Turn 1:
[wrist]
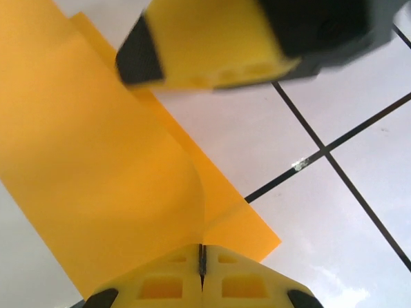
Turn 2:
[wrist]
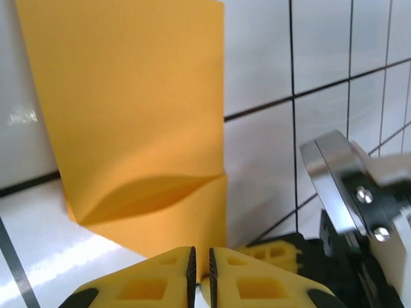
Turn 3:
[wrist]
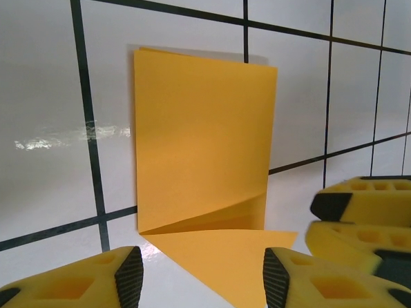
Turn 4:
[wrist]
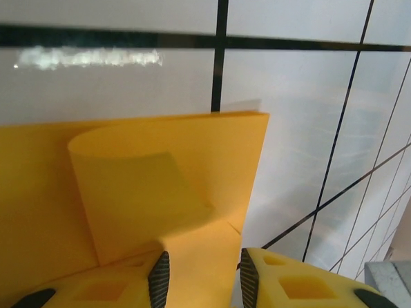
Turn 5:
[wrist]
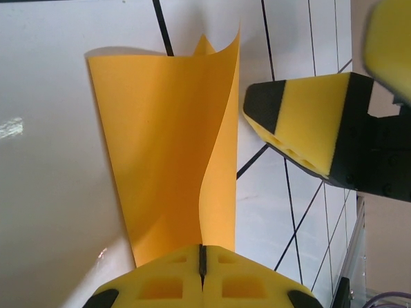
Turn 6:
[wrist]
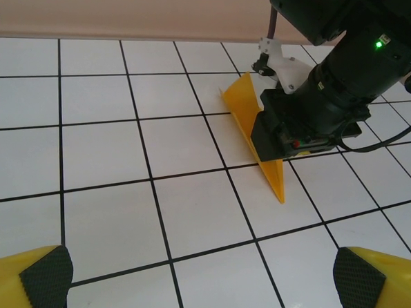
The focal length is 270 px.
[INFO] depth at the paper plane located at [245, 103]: 0.396m
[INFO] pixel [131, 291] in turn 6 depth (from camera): 0.250m
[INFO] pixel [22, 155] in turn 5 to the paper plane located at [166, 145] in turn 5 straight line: 0.051m
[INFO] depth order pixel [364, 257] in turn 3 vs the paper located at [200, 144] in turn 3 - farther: the paper located at [200, 144] in turn 3
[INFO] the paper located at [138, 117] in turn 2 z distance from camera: 0.131m
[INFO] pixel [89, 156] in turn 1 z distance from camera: 0.152m
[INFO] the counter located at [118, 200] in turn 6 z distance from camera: 0.303m
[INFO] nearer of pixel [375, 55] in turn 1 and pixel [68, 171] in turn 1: pixel [68, 171] in turn 1
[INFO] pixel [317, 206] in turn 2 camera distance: 0.274m
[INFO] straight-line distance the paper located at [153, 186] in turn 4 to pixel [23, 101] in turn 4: 0.037m
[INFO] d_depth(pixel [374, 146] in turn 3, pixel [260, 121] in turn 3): 0.120m
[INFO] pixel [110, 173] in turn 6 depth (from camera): 0.322m
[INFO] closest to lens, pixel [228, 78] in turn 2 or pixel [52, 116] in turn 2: pixel [52, 116] in turn 2
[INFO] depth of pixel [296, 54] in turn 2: 0.209m
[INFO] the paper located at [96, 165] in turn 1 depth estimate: 0.151m
